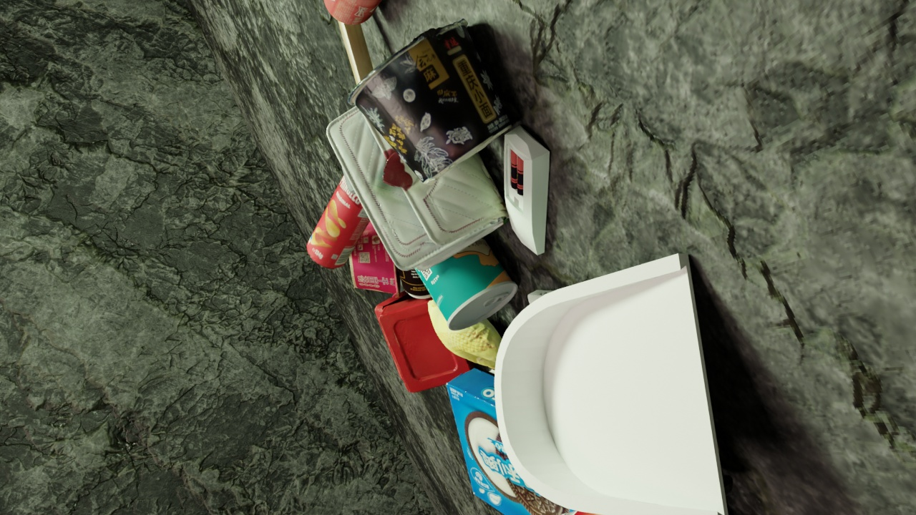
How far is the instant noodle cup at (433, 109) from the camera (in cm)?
63.7
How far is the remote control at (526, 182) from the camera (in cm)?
66.0
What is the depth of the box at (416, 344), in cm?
112.8
